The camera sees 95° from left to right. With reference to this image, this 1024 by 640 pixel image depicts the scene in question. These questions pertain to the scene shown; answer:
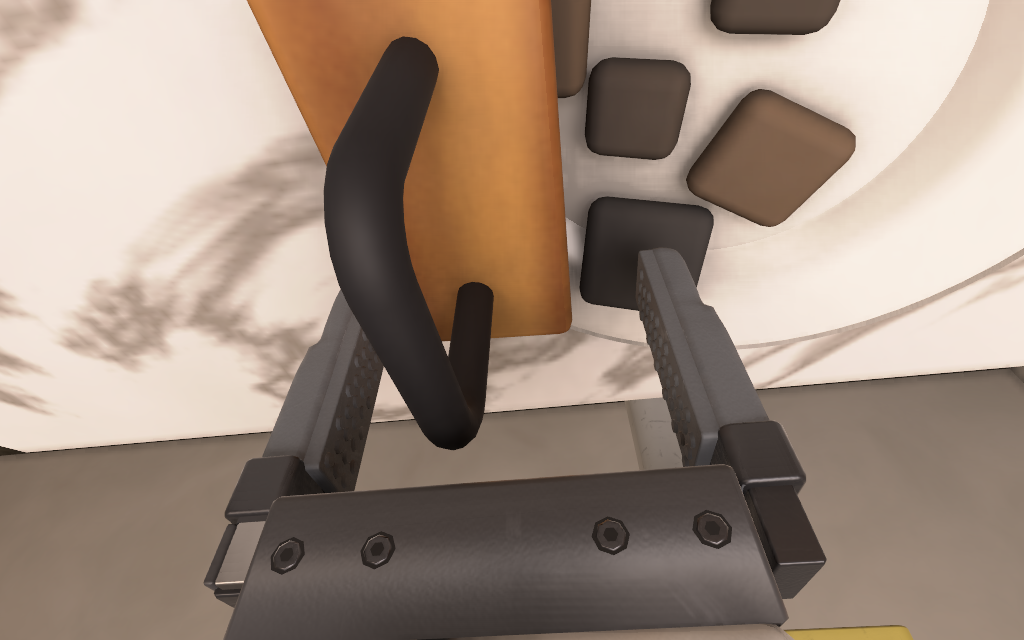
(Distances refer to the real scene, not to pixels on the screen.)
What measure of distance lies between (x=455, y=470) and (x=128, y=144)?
167.9 centimetres

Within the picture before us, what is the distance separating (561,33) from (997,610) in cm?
185.2

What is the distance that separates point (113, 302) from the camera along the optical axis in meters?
0.189

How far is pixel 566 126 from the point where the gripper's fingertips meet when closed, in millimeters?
48

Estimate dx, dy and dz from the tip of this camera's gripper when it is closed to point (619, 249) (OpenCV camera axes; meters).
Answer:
(0.033, -0.012, 0.012)

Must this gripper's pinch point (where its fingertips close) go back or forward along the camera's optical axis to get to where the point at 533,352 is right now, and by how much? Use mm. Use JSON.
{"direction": "forward", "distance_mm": 82}

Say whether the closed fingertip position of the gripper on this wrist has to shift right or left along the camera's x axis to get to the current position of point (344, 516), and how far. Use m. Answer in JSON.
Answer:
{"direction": "left", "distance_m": 0.023}

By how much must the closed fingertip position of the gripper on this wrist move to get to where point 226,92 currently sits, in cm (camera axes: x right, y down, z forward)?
(-7.9, -5.5, 0.3)

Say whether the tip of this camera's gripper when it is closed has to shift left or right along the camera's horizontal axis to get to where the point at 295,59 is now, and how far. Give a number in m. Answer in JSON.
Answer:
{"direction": "left", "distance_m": 0.038}

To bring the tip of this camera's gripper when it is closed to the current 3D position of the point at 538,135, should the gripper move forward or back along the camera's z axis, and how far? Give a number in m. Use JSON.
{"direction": "back", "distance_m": 0.034}

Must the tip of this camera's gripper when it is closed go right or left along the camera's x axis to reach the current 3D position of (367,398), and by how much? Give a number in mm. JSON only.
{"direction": "left", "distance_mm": 33}

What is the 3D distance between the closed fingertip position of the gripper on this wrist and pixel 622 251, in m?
0.038

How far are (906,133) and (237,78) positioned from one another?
172 millimetres

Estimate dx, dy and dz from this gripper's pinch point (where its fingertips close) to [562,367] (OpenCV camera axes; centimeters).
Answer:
(2.4, 3.1, 8.9)

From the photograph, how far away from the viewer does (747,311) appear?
0.502 feet

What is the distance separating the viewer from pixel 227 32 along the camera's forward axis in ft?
0.404

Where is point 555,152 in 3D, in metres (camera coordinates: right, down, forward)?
(0.009, -0.035, 0.100)

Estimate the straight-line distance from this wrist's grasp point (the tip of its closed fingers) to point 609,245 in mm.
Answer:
35

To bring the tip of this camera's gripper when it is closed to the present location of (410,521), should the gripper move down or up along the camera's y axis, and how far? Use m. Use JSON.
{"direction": "down", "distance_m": 0.037}

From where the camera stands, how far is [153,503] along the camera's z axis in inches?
70.32
